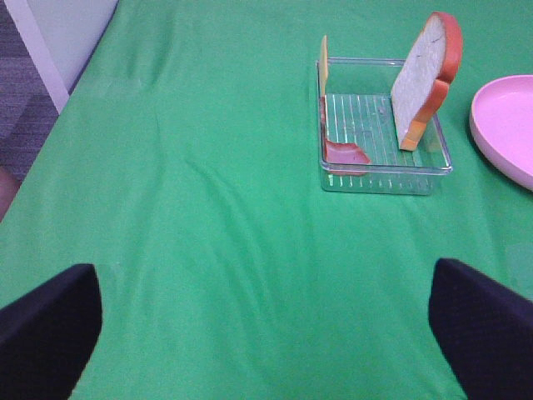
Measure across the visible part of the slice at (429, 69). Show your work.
Physical size ≈ 13.9 cm
Edge pixels: (397, 135), (455, 19)
Apparent size = √((455 - 397)² + (135 - 19)²) = 130 px
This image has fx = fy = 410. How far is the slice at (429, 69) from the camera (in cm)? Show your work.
Depth = focal length × physical size / apparent size = 410 × 13.9 / 130 = 43.8 cm
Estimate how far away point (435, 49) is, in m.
0.434
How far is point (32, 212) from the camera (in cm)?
43.5
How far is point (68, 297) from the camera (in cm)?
10.1
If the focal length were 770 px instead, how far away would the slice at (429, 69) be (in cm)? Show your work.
Depth = focal length × physical size / apparent size = 770 × 13.9 / 130 = 82.3 cm
